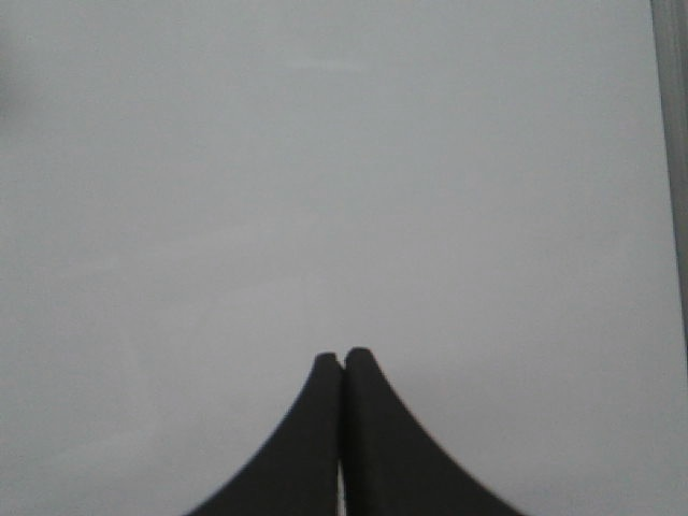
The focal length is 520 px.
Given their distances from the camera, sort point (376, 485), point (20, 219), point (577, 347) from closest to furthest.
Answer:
point (376, 485) < point (20, 219) < point (577, 347)

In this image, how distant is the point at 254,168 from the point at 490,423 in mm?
170

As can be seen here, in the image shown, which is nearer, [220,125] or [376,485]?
[376,485]

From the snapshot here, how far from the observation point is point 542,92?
0.26 m

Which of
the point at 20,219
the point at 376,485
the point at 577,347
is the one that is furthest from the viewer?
the point at 577,347

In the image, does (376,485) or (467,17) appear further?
(467,17)

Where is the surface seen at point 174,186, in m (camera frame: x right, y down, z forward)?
(-0.079, -0.028, 0.241)

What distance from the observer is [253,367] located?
248mm

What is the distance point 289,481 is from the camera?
0.225 feet

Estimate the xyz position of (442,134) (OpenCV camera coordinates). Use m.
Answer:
(0.045, -0.054, 0.253)

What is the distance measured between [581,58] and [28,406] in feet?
1.00

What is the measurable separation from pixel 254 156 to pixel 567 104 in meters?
0.15

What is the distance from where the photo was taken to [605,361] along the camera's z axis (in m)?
0.26

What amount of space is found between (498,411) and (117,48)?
0.25 metres

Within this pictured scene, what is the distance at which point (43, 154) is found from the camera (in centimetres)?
23.4

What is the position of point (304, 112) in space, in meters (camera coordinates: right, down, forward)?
(-0.020, -0.063, 0.248)

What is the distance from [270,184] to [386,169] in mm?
56

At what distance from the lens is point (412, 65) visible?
251 millimetres

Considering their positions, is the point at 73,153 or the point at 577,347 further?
the point at 577,347

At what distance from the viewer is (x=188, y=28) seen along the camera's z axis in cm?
24.0

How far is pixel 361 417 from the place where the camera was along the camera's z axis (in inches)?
3.37

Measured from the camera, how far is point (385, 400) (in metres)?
0.09

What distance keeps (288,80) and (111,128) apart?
0.270ft
